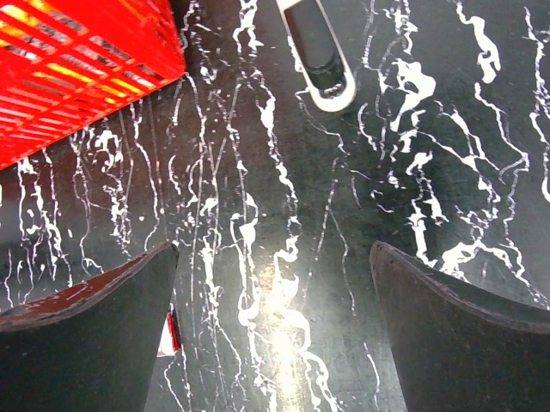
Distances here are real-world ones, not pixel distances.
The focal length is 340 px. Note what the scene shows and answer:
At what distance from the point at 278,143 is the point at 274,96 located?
0.04 meters

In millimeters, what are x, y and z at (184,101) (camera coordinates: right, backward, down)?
(-94, -336, -108)

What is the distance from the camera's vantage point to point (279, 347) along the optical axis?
29.7cm

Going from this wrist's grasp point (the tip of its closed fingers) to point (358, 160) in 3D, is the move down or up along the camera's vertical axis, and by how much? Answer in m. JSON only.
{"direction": "up", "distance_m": 0.060}

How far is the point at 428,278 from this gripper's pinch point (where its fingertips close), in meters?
0.07

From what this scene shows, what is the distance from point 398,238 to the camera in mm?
268

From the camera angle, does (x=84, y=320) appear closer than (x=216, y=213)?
Yes

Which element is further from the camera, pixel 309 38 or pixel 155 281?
pixel 309 38

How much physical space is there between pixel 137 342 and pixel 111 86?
0.27m

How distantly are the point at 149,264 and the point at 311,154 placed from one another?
0.20 m

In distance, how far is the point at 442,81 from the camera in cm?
26.0

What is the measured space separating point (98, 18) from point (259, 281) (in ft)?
0.76

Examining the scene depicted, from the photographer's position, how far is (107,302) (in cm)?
8.9

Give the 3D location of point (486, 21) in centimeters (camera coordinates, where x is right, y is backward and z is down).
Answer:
(15.8, -25.2, -14.2)

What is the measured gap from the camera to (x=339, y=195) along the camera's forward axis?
284 millimetres

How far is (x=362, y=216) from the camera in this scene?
0.28 m

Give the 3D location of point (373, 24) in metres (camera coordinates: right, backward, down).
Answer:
(0.079, -0.279, -0.155)

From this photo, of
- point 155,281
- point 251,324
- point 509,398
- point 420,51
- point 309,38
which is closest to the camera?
point 509,398

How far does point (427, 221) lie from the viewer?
0.26 m

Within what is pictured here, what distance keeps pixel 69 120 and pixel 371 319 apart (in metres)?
0.34

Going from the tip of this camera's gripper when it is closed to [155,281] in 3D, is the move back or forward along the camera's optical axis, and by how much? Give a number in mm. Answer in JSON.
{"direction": "back", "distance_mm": 26}

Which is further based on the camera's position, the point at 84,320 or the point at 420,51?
the point at 420,51

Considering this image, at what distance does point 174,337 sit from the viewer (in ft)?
1.07

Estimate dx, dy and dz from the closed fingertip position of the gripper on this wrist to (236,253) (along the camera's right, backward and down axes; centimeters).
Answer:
(-3.7, -16.4, 2.1)

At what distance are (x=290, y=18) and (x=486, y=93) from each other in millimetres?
158

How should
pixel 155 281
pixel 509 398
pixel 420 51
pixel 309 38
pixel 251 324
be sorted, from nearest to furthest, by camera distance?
pixel 509 398, pixel 155 281, pixel 309 38, pixel 420 51, pixel 251 324

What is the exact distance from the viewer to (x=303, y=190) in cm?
29.4
